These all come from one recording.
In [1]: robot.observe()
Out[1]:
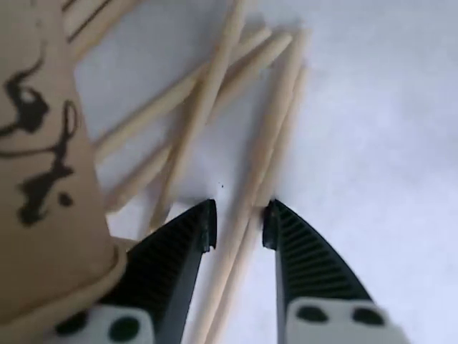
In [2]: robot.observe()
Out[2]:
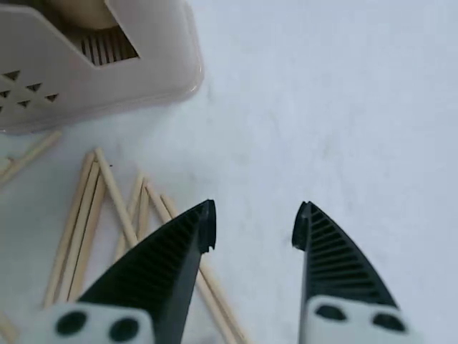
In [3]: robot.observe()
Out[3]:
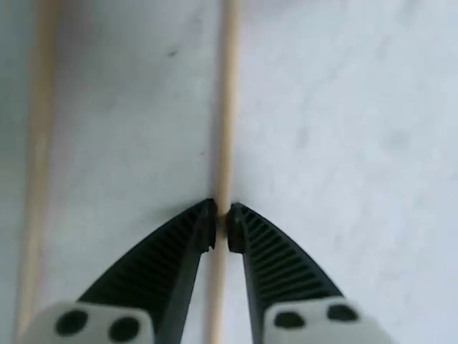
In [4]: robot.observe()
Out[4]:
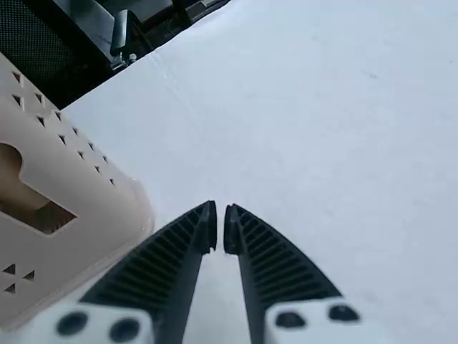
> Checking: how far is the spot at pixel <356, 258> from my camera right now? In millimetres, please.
About 188 millimetres.
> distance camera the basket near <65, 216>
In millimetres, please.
About 196 millimetres.
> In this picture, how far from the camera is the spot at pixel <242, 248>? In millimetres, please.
About 110 millimetres.
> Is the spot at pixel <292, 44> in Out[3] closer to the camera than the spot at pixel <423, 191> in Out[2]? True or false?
True.
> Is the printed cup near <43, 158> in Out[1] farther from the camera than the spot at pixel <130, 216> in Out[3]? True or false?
False.
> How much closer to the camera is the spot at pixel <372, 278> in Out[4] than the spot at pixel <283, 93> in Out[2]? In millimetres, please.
30 millimetres.
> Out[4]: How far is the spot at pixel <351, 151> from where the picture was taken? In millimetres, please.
About 229 millimetres.
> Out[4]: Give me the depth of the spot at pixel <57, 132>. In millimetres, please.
About 184 millimetres.
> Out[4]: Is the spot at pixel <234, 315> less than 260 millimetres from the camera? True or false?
True.
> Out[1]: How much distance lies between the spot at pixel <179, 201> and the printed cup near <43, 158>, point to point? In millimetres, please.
About 66 millimetres.
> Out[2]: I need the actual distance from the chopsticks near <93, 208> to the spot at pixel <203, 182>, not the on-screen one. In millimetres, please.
About 69 millimetres.
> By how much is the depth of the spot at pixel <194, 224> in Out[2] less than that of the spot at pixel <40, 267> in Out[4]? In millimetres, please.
88 millimetres.
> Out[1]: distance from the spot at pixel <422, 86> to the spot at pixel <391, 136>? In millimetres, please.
About 19 millimetres.
